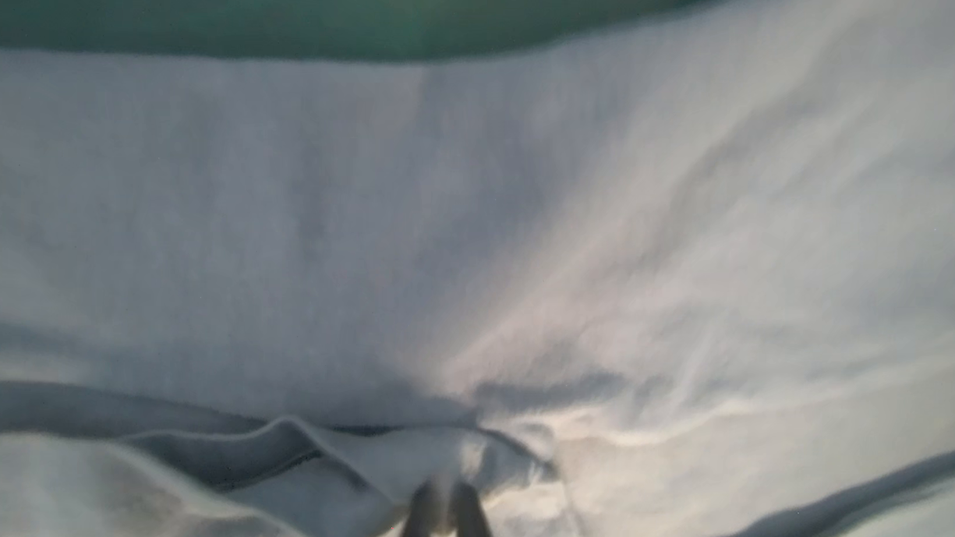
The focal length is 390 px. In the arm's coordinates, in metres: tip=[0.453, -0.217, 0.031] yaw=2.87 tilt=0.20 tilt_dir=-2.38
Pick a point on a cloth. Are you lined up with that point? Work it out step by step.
Cloth: pixel (618, 271)
Going straight down, the gripper lands at: (436, 461)
Error right in the image ≈ 0.046 m
Error up in the image ≈ 0.046 m
Image right, in the arm's axes = (cos(yaw), sin(yaw)) = (cos(2.87), sin(2.87)) = (-0.963, 0.268)
Image up, in the arm's axes = (-sin(yaw), cos(yaw)) = (-0.268, -0.963)
Move = error right * image right + error up * image up = 0.046 * (-0.963, 0.268) + 0.046 * (-0.268, -0.963) = (-0.057, -0.032) m
New position = tip + move = (0.453, -0.217) + (-0.057, -0.032) = (0.396, -0.249) m
Length of the move = sqrt((-0.057)^2 + (-0.032)^2) = 0.065 m
Lined up (within 0.02 m)? 0.065 >= 0.02, so no
